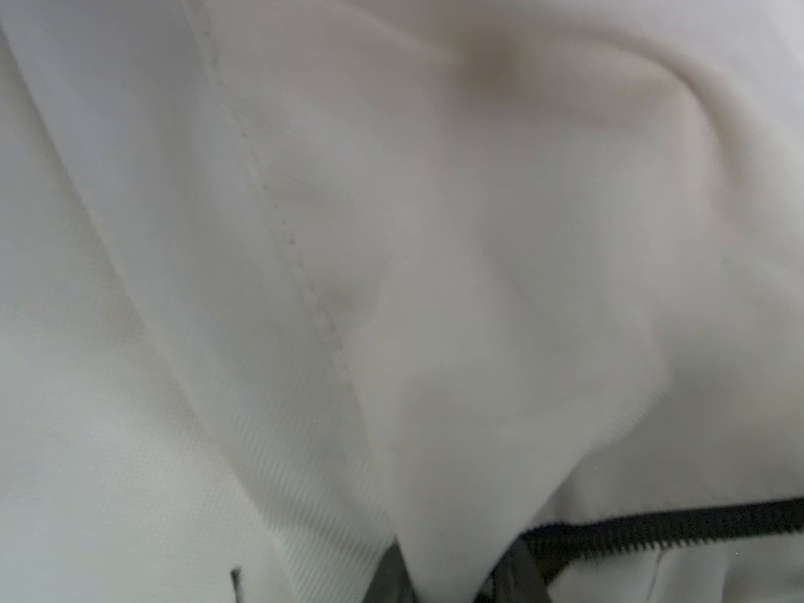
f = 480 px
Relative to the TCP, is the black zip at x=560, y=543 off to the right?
yes
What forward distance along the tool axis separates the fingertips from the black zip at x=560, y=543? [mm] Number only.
8
